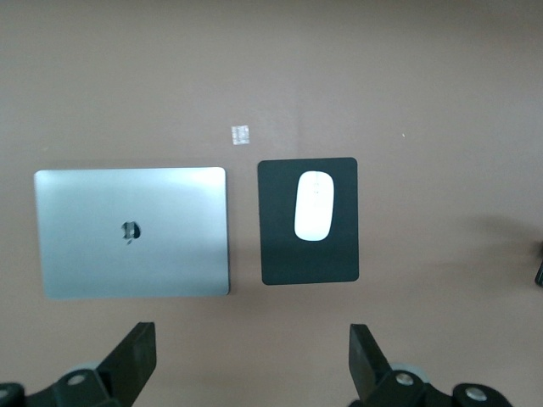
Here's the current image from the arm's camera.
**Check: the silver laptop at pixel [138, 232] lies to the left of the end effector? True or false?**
true

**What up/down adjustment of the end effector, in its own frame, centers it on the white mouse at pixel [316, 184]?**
up 66mm

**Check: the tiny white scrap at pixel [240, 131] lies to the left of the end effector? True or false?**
true

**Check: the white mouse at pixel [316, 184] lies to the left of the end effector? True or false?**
false

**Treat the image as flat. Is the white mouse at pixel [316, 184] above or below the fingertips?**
above

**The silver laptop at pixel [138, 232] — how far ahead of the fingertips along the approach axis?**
365mm

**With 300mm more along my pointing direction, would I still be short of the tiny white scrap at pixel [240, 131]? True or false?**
true

